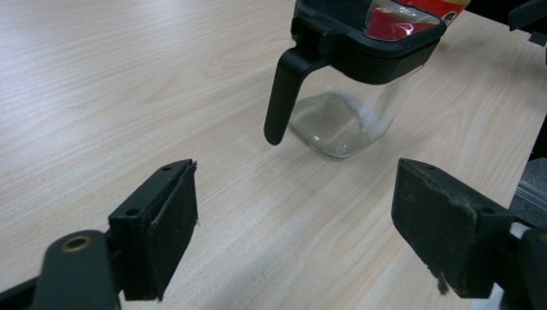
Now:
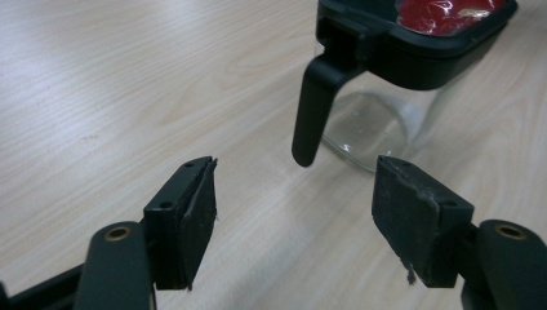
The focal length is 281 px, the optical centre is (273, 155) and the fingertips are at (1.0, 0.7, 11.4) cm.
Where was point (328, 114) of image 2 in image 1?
[295, 98]
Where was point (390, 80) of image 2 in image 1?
[347, 74]
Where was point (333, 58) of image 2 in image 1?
[302, 51]
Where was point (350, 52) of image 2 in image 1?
[315, 46]
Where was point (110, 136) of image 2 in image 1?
[97, 107]
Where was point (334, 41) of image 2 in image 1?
[304, 38]
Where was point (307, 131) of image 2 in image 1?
[277, 113]
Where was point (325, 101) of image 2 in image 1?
[294, 85]
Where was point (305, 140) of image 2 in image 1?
[275, 121]
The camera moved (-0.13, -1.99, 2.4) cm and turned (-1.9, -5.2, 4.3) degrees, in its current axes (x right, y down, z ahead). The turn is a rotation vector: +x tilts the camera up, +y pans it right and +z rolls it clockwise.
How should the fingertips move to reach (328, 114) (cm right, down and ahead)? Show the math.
Same point in image 1: (295, 98)
Lens distortion: small
Corrected for the turn = (295, 98) rotated by (1.9, 5.2, -4.3) degrees = (316, 85)
Disparity in y = 85 − 114 = -29 px
Pixels from centre = 85 − 155 = -70 px
Depth = (focal length × move down − pixels from centre × move ahead) ÷ disparity = (281 × (-1.99) − (-70) × 2.4) ÷ (-29) = (-559.19 − (-168)) ÷ (-29) = -391.19 ÷ (-29) = 13.5 cm
Right of the camera = (x − centre x) × depth ÷ focal length = (328 − 273) × 13.5 ÷ 281 = 2.6 cm
Down from the camera = (y − centre y) × depth ÷ focal length = (114 − 155) × 13.5 ÷ 281 = -2.0 cm
Offset = (right, down, depth) − fingertips = (2.6, -2.0, 13.5) − (1.0, 0.7, 11.4) = (1.6, -2.7, 2.1) cm
Would the fingertips close on that exact spot? no
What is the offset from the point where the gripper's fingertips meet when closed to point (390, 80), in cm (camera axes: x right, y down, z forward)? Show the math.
Same point in image 1: (347, 74)
Lens distortion: small
Corrected for the turn = (347, 74) rotated by (1.9, 5.2, -4.3) degrees = (369, 55)
Disparity in y = 55 − 80 = -25 px
Pixels from centre = 55 − 155 = -100 px
Depth = (focal length × move down − pixels from centre × move ahead) ÷ disparity = (281 × (-1.99) − (-100) × 2.4) ÷ (-25) = (-559.19 − (-240)) ÷ (-25) = -319.19 ÷ (-25) = 12.8 cm
Right of the camera = (x − centre x) × depth ÷ focal length = (390 − 273) × 12.8 ÷ 281 = 5.3 cm
Down from the camera = (y − centre y) × depth ÷ focal length = (80 − 155) × 12.8 ÷ 281 = -3.4 cm
Offset = (right, down, depth) − fingertips = (5.3, -3.4, 12.8) − (1.0, 0.7, 11.4) = (4.3, -4.1, 1.4) cm
Would the fingertips close on that exact spot? no
